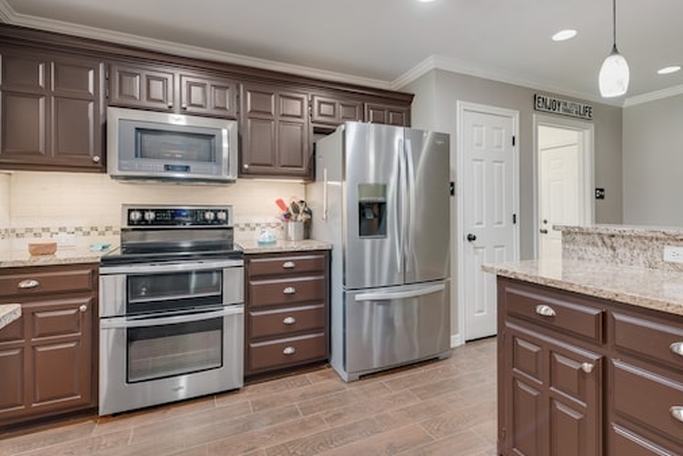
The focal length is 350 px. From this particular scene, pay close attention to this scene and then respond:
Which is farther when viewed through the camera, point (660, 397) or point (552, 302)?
point (552, 302)

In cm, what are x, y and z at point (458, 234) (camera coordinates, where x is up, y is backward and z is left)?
(-5, -322, -109)

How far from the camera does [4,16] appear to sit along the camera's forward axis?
7.34ft

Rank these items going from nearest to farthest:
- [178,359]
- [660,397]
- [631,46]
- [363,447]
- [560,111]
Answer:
[660,397] → [363,447] → [178,359] → [631,46] → [560,111]

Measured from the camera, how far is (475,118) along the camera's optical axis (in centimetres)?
325

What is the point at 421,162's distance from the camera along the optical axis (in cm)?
275

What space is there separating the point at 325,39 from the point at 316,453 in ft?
9.10

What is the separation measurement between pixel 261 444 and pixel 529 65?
146 inches

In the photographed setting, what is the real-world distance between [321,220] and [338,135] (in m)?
0.73

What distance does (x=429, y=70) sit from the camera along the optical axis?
308 cm

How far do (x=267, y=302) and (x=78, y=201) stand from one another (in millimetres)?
1619

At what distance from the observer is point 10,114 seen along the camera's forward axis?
7.12 ft

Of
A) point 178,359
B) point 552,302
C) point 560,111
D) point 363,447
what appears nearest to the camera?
point 552,302

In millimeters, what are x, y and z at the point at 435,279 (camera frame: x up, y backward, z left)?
(-417, -2879, -774)

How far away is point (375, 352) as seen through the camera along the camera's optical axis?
269 centimetres

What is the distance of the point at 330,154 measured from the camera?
2.75 m

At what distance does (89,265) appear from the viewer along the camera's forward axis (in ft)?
6.95

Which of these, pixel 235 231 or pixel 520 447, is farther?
pixel 235 231

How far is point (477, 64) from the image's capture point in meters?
3.12

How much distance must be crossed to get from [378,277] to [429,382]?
84cm

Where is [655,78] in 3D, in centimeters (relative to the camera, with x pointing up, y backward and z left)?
(158, -351, -331)

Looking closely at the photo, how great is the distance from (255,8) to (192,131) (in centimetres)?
97
